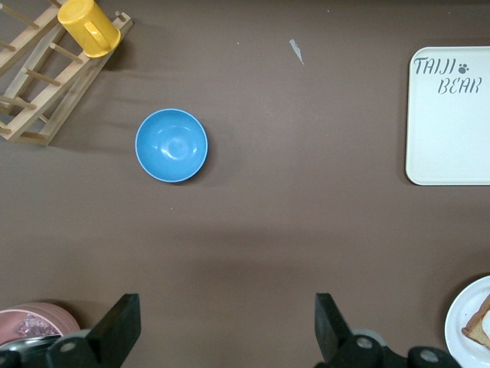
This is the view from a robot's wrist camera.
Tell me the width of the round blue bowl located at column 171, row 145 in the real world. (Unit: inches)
Something like 5.2in.

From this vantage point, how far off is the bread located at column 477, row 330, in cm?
I'd estimate 58.5cm.

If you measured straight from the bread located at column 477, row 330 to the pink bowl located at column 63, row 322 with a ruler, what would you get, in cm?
The distance is about 81.0cm.

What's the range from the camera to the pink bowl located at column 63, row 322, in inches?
Its depth is about 22.3in.

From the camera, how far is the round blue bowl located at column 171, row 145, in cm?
It's about 58.3cm away.

